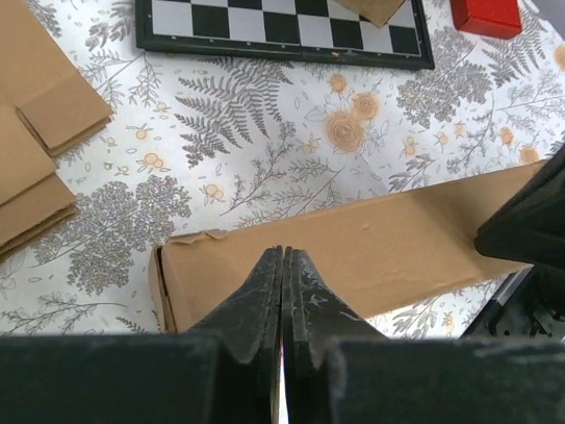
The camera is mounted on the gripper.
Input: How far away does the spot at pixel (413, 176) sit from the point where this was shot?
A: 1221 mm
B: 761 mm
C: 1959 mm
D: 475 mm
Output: D
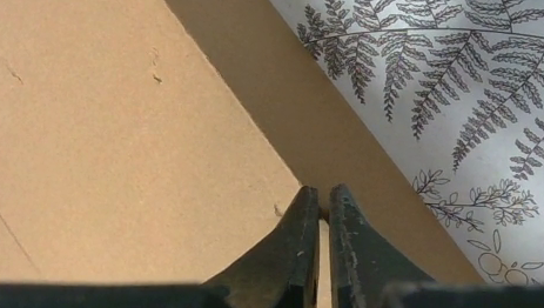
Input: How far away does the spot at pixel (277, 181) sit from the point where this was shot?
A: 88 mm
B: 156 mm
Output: B
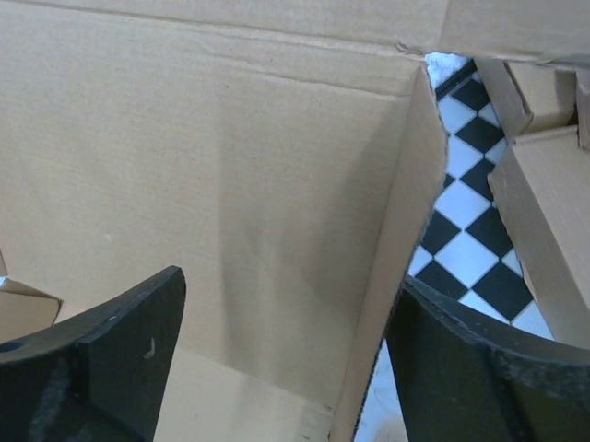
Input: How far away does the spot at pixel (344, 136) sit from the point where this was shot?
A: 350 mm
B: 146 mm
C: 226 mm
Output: B
